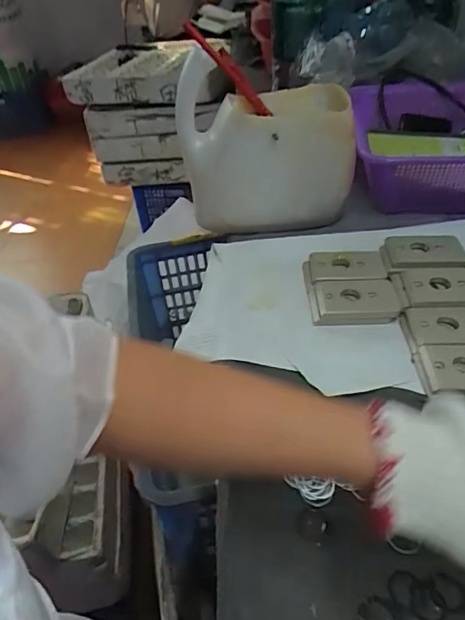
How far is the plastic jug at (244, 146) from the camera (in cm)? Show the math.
Endpoints: (200, 47), (200, 226)
True size: about 21.4 cm
Size in the image = 226 - 47 = 179 px
Focal length: about 490 px
Depth = focal length * true size / size in the image = 490 * 21.4 / 179 = 58.6 cm
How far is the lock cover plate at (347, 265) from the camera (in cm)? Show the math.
Endpoints: (309, 268), (383, 263)
True size: about 7.9 cm
Size in the image = sqrt((383 - 309)^2 + (268 - 263)^2) = 74 px
Depth = focal length * true size / size in the image = 490 * 7.9 / 74 = 52.3 cm
